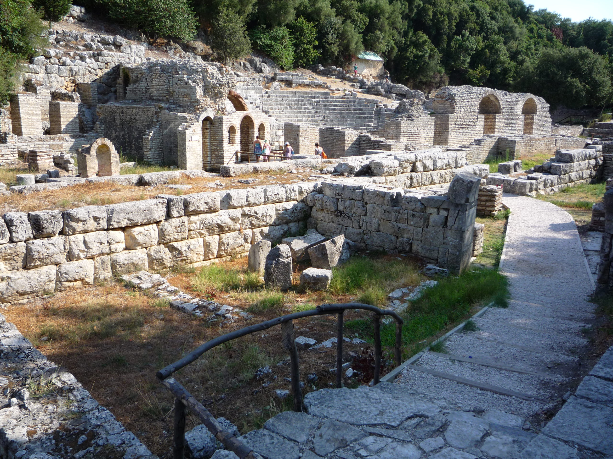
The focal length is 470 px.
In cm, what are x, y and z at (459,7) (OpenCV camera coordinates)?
(1619, -2353, 4938)

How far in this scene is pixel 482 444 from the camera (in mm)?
2777

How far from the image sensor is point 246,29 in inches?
1492

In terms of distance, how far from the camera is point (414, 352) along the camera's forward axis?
475 centimetres

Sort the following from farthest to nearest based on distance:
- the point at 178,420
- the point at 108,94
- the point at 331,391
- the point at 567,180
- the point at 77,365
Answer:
1. the point at 108,94
2. the point at 567,180
3. the point at 77,365
4. the point at 331,391
5. the point at 178,420

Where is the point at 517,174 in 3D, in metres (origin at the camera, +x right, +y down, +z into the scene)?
(7.68, -1.99, 17.00)

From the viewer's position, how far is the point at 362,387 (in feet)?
11.9

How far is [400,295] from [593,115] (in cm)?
4680

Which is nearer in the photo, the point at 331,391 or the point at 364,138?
the point at 331,391

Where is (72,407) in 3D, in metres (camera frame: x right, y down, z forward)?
(-1.66, 1.27, 3.33)

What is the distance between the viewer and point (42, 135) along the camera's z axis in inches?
801

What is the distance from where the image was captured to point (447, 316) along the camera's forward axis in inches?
230

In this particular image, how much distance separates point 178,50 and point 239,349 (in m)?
30.4

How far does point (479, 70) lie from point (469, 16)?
6.17 metres

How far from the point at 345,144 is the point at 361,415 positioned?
17.1 meters

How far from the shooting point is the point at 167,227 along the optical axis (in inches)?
289

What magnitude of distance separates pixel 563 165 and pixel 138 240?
49.3 feet

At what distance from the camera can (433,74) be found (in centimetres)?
4750

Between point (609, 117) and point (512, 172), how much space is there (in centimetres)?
2829

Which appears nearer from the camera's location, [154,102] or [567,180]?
[567,180]

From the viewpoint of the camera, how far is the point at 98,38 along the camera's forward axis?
2612cm

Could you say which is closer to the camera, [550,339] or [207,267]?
[550,339]

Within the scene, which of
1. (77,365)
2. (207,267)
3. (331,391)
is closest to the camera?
(331,391)
